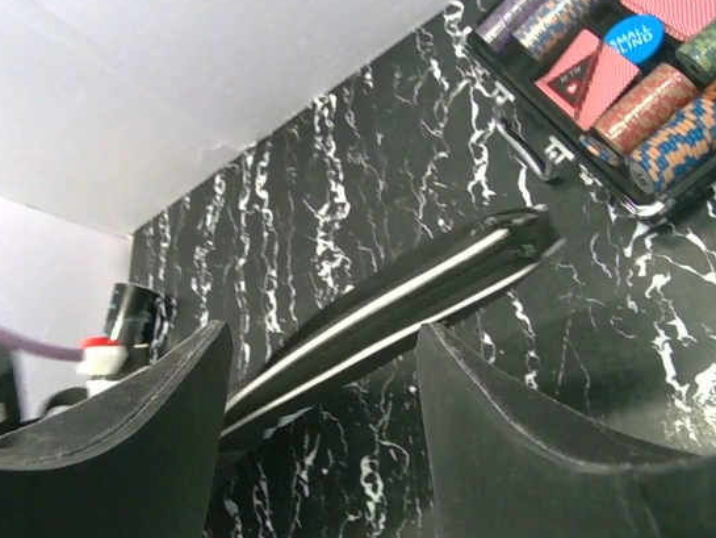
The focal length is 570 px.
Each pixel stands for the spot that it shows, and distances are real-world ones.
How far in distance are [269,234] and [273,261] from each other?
4.5 cm

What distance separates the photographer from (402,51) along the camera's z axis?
0.72m

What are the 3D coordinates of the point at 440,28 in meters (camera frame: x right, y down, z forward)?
(0.099, -0.291, 0.686)

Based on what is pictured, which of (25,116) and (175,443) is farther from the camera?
(25,116)

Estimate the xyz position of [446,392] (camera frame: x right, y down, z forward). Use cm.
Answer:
(1.7, 2.4, 11.4)

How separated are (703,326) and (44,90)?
2.709 feet

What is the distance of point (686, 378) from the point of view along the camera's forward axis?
0.41 metres

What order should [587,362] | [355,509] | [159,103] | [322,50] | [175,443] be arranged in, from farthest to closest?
[159,103] → [322,50] → [355,509] → [587,362] → [175,443]

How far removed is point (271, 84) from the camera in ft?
2.60

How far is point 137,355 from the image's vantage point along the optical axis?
337mm

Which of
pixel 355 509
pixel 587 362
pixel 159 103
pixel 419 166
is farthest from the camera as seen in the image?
pixel 159 103

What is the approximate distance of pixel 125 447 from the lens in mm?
71

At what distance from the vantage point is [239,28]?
0.71 meters

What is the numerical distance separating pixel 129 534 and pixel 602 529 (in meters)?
0.06

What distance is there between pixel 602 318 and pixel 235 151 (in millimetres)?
637

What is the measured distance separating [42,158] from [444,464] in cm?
96.3

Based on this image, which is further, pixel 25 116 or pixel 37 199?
pixel 37 199

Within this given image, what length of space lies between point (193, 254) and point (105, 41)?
34.4 cm

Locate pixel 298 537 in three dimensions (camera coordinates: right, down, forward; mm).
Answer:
(-63, 282, 597)

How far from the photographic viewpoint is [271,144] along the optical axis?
0.86 metres

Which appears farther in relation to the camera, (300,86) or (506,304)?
(300,86)

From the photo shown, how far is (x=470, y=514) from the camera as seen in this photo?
0.310ft

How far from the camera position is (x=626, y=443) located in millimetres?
76
